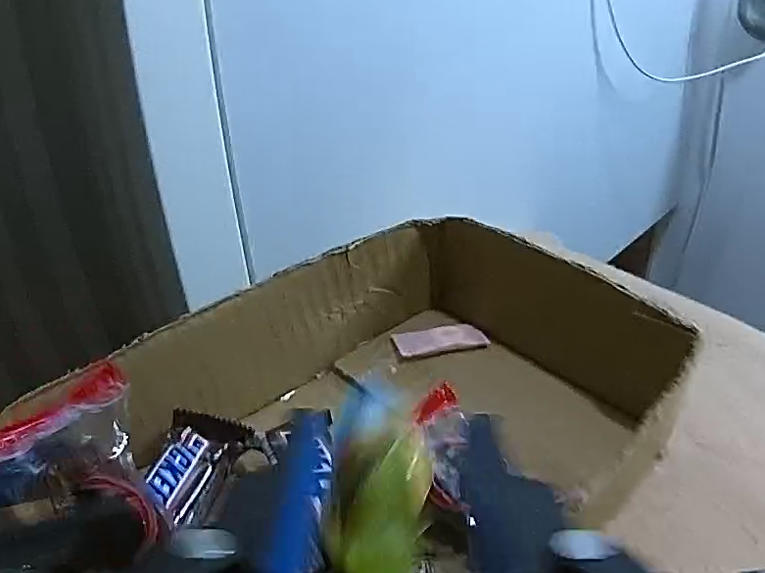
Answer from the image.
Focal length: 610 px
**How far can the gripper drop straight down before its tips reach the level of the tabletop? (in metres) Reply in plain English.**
To bring its tips level with the tabletop, the hand must descend 0.110 metres.

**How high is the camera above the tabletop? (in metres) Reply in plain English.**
The lens's height over the tabletop is 0.213 metres.

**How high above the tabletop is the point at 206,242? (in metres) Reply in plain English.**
Measured up from the tabletop, the point at 206,242 is at 0.073 metres.

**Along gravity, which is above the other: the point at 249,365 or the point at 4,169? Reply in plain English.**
The one that's higher is the point at 4,169.

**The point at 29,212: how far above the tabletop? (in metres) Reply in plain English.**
Measured up from the tabletop, the point at 29,212 is at 0.067 metres.

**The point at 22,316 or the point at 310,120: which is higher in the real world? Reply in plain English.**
The one that's higher is the point at 310,120.

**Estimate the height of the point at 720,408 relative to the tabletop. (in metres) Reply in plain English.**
Measured up from the tabletop, the point at 720,408 is at 0.000 metres.

